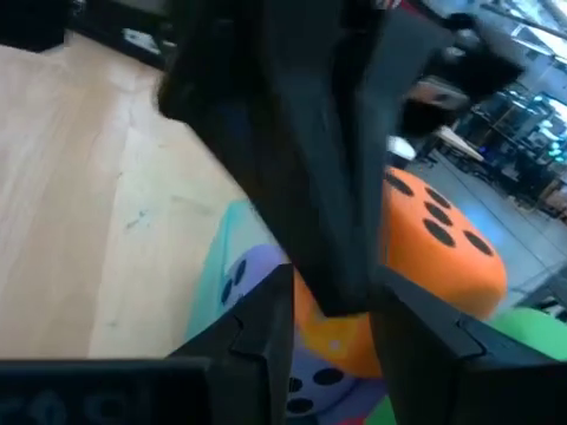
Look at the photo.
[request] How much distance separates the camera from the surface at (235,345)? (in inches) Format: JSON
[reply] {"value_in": 2.4}
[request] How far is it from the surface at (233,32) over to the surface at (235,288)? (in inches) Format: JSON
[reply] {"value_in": 6.5}
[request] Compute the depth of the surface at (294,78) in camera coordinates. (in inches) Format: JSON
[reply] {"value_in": 3.3}
